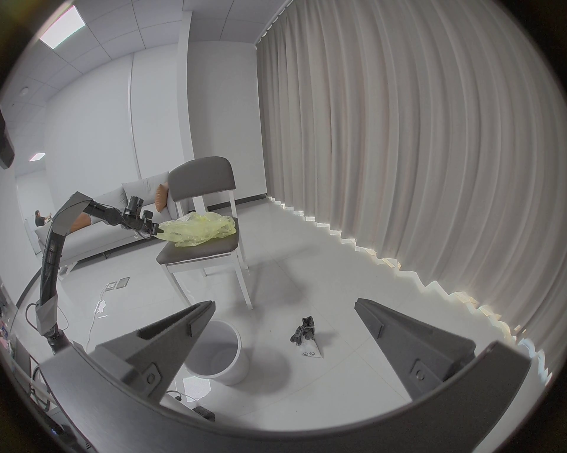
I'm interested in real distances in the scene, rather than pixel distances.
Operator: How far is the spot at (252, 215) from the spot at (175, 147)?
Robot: 60.4 inches
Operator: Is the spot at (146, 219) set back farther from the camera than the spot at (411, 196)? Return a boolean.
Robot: false
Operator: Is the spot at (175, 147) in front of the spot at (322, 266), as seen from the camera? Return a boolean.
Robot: false
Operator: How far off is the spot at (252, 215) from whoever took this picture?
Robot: 83.8 inches
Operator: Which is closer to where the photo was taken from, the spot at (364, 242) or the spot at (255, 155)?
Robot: the spot at (364, 242)
